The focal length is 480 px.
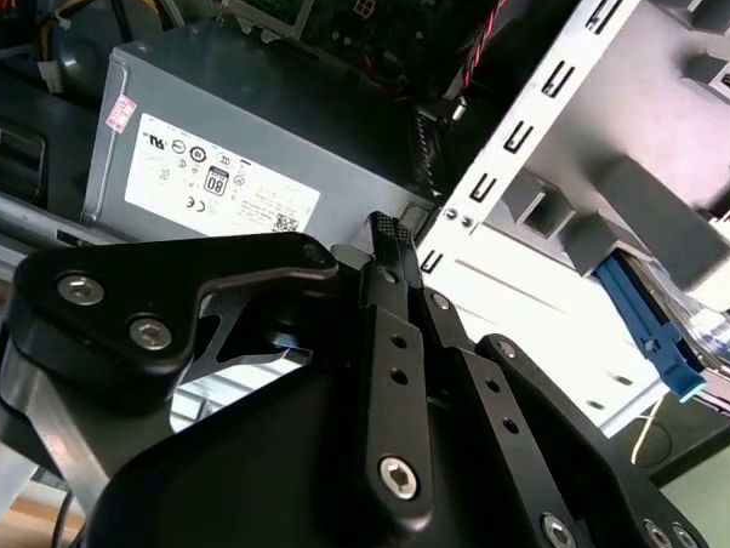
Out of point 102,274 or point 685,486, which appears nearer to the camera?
point 102,274

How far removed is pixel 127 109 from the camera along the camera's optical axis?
0.614 ft

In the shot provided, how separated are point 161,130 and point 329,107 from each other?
3.34 inches

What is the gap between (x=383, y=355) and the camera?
3.42 inches

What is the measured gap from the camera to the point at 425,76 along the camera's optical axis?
0.998 ft

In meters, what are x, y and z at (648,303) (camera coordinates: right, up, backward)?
(0.177, -0.019, -0.300)

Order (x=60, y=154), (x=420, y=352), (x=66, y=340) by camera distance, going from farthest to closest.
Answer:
(x=60, y=154) → (x=420, y=352) → (x=66, y=340)

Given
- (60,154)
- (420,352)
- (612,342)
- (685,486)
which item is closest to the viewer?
(420,352)

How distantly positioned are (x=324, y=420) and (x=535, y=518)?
0.111 ft

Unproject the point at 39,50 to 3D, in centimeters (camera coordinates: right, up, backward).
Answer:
(-21.1, 14.5, -30.5)

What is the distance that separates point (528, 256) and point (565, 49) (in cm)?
25.9

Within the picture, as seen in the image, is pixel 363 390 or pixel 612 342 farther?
pixel 612 342

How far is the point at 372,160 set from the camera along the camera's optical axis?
0.21m

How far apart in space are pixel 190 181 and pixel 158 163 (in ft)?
0.05

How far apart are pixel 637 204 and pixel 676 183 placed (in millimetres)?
71

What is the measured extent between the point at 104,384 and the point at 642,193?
33.0 centimetres

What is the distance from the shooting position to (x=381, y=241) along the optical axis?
14.9cm

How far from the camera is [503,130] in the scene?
170mm

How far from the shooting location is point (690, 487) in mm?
1737

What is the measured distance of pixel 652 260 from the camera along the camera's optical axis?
1.133ft

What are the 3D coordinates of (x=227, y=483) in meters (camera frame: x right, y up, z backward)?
(-0.018, -0.027, -0.060)

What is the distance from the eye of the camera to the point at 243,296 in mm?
96
